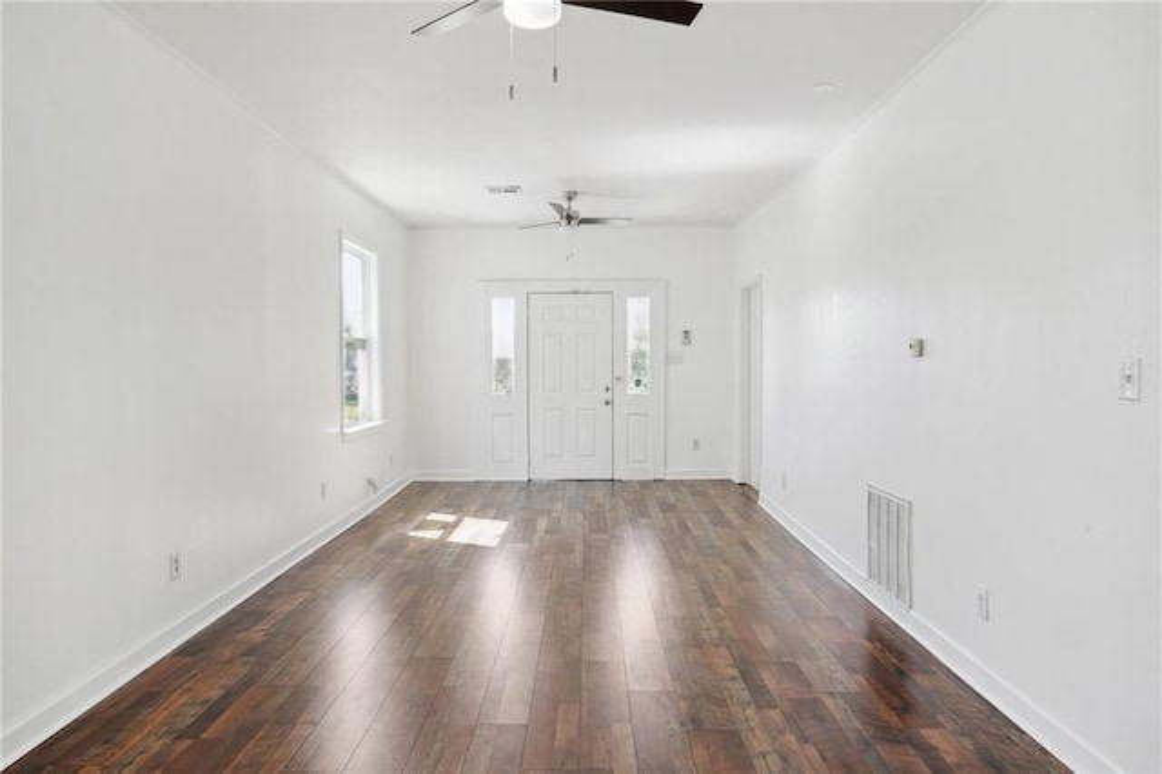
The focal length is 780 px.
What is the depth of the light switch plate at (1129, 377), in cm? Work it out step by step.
Edges: (1130, 359), (1130, 401)
True span ~ 11.9 cm
Apparent span = 401 - 359 = 42 px
Distance = focal length * true span / apparent span = 780 * 11.9 / 42 = 221.0 cm
